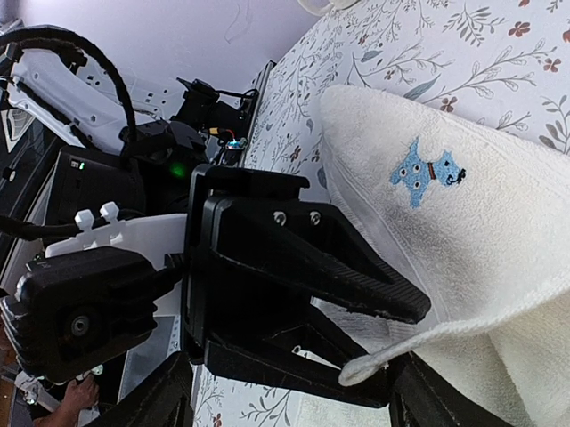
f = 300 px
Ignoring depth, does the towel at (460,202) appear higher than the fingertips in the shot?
Yes.
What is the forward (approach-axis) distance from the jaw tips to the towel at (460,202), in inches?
2.0 in from the fingertips.
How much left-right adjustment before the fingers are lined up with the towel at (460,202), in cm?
It's 7.8 cm to the right.
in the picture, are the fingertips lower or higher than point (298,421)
In the picture, the fingertips appear higher than point (298,421).
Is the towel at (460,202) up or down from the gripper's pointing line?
It's up.
